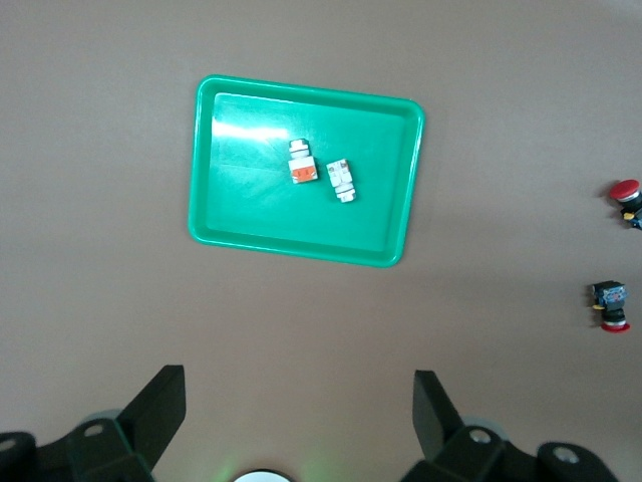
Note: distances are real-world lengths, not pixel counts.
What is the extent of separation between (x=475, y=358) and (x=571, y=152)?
368mm

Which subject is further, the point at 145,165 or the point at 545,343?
the point at 545,343

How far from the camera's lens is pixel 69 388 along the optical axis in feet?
2.289

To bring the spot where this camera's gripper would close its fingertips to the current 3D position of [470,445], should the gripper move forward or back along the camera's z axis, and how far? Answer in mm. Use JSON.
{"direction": "back", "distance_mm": 63}

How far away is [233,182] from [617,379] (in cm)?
73.7

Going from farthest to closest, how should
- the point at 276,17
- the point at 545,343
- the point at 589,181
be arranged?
the point at 545,343 → the point at 589,181 → the point at 276,17

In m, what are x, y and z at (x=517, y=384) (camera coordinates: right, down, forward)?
(0.338, 0.243, 0.677)

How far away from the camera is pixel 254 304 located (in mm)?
657

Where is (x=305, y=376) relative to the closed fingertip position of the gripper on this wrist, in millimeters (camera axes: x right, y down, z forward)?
(-23, 167, 518)

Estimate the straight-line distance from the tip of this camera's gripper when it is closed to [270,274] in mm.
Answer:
488

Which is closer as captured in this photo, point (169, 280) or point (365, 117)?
point (365, 117)

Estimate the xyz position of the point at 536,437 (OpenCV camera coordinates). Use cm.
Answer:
(38.4, 34.7, 69.8)

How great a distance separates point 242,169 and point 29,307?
0.447 meters

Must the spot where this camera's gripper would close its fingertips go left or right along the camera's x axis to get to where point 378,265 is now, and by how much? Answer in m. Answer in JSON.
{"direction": "right", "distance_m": 0.096}

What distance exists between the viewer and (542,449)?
0.100 m

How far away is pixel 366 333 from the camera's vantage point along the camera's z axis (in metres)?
0.664

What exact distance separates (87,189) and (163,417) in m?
0.609

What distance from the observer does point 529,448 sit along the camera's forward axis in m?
0.703

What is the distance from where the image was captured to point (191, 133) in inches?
23.67

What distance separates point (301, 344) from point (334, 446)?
21.0 cm

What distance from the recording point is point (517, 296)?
64.5 centimetres

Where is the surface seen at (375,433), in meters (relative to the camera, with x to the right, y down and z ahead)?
(0.093, 0.341, 0.703)

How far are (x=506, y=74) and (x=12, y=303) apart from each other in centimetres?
88.8

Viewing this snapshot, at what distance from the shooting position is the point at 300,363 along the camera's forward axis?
677 millimetres

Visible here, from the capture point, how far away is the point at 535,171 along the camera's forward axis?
1.977ft

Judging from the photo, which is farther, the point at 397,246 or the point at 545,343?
the point at 545,343

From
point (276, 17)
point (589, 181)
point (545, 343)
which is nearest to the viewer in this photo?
point (276, 17)
